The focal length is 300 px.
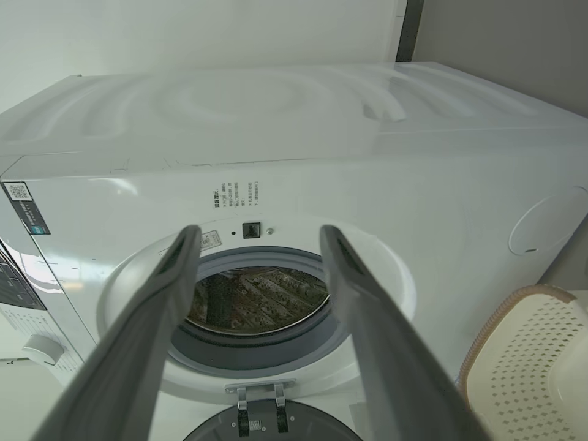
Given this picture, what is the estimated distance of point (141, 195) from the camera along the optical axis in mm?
288

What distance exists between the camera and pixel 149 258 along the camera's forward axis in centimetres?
35.4

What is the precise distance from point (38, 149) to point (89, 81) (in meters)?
0.37

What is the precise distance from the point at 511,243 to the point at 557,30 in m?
0.33

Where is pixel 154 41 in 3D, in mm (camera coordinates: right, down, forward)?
(-342, -441, 701)

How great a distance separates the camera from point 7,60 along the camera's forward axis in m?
0.63

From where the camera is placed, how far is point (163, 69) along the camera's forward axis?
738 millimetres

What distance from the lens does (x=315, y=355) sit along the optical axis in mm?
577

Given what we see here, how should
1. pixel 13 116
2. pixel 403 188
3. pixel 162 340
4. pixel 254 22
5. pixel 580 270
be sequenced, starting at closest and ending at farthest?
pixel 162 340 → pixel 403 188 → pixel 13 116 → pixel 580 270 → pixel 254 22

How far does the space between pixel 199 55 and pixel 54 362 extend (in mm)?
729

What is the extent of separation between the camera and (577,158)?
370mm

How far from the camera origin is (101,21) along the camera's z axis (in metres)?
0.65

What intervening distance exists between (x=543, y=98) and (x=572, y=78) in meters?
0.05

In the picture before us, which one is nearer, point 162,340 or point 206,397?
point 162,340

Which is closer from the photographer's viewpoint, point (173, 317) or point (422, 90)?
point (173, 317)

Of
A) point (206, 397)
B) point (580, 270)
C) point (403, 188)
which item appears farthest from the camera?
point (206, 397)

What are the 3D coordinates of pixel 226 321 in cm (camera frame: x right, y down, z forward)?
(-14.9, 22.3, 65.6)

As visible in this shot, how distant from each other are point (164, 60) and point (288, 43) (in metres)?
0.32

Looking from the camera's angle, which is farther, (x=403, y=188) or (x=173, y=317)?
(x=403, y=188)

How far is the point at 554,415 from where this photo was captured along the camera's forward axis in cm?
50.7

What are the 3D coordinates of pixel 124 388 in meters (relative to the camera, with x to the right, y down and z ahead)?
(-0.035, 0.035, 0.059)

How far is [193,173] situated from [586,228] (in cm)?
54.0

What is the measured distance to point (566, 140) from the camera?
0.37m
